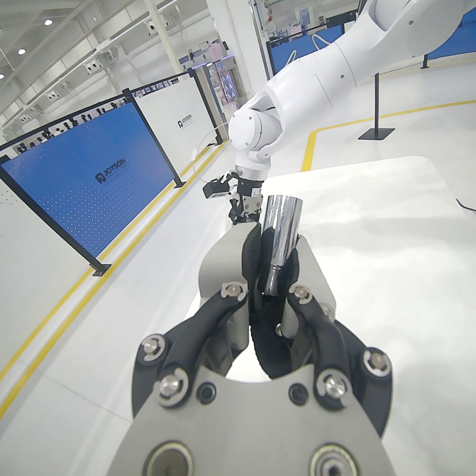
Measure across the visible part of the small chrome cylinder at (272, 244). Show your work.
Actual size ≈ 1.8 cm
Edges: (261, 243), (294, 247)
Size in pixels = √((294 − 261)² + (247 − 243)²) = 33 px
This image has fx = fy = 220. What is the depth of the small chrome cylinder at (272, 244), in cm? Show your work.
Depth = focal length × actual size ÷ size in pixels = 220 × 1.8 ÷ 33 = 12.0 cm
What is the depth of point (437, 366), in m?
0.284
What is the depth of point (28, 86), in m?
4.056
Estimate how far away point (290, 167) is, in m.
2.343
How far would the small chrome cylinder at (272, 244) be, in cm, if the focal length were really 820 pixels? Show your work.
Depth = focal length × actual size ÷ size in pixels = 820 × 1.8 ÷ 33 = 44.7 cm
